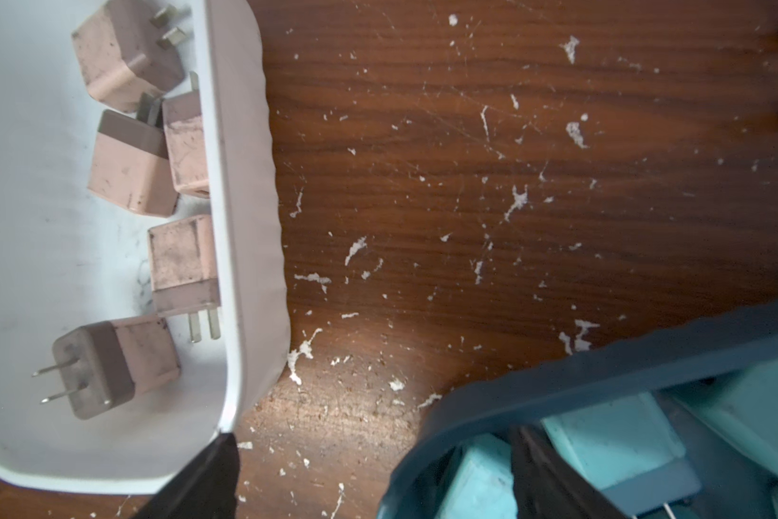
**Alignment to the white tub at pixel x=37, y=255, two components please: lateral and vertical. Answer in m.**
left 0.193 m, then up 0.012 m

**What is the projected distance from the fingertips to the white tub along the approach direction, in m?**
0.107 m

